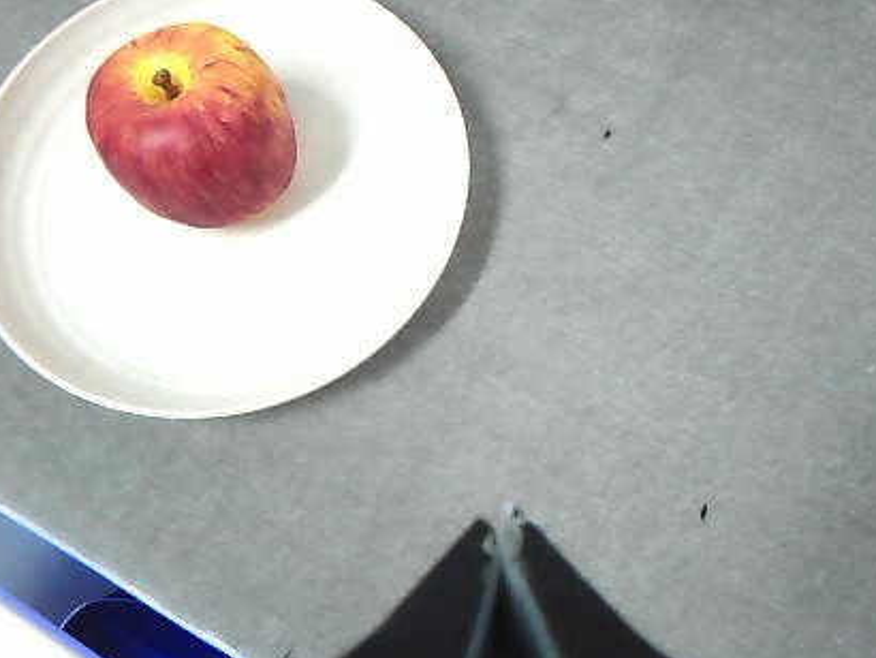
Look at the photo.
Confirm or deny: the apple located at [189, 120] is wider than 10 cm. no
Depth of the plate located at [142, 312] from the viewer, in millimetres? approx. 387 mm
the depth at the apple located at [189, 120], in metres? approx. 0.344 m
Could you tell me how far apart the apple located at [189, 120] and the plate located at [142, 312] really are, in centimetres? approx. 8.6 cm
